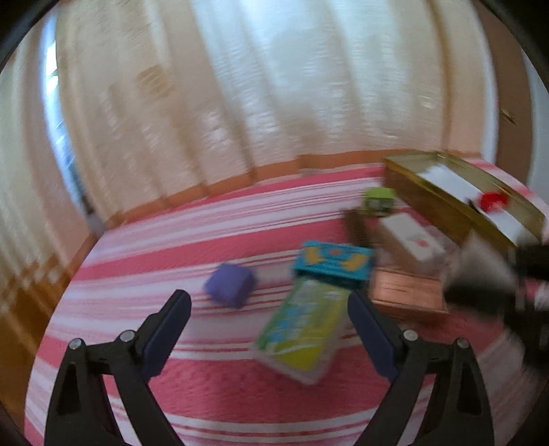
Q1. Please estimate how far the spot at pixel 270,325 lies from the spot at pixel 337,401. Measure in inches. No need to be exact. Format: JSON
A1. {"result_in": 3}

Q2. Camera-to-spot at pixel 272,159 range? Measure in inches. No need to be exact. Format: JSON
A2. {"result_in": 15}

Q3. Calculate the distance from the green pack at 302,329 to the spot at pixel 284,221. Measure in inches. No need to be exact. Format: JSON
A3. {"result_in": 7}

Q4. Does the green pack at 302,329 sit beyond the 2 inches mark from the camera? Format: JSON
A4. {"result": true}

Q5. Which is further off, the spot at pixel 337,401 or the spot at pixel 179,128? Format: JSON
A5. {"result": "spot at pixel 179,128"}

